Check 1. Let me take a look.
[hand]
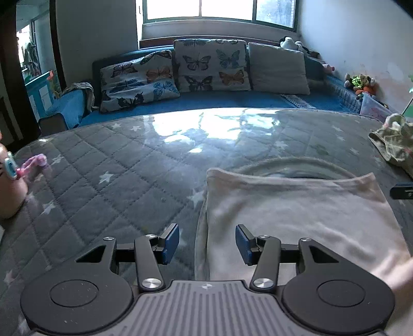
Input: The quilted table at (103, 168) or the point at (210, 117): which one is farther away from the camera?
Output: point at (210, 117)
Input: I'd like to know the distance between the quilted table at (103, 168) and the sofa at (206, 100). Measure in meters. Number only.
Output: 1.157
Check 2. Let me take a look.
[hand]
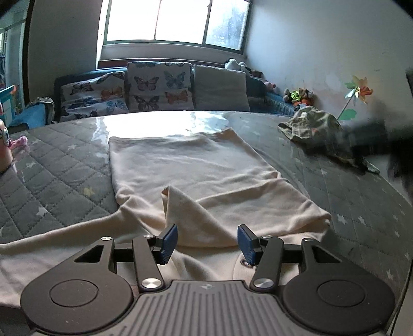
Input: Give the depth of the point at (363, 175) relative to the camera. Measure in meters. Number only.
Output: 0.437
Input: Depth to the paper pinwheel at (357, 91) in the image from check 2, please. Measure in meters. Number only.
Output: 1.089
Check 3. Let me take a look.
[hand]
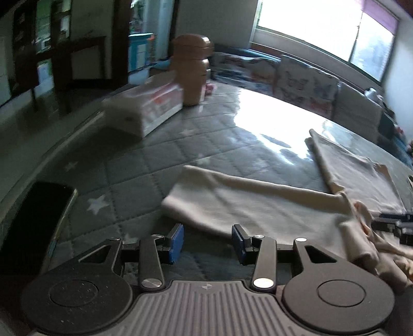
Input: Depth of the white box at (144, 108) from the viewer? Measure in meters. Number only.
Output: 0.245
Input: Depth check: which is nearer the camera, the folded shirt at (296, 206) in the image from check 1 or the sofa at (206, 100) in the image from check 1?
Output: folded shirt
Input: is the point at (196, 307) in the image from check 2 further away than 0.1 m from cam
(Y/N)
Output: N
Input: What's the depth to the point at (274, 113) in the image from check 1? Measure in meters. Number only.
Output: 0.400
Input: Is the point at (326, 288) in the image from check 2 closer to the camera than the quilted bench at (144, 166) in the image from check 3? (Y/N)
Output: Y
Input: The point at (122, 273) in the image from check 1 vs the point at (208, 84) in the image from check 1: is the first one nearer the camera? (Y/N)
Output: Y
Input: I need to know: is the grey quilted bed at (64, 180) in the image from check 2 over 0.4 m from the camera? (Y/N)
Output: N
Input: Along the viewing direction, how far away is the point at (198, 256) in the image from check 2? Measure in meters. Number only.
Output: 0.174
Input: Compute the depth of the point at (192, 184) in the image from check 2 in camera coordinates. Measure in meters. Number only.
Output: 0.284
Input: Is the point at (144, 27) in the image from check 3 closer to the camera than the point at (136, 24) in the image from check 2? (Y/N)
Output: N
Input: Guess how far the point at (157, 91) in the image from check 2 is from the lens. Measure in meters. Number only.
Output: 1.537
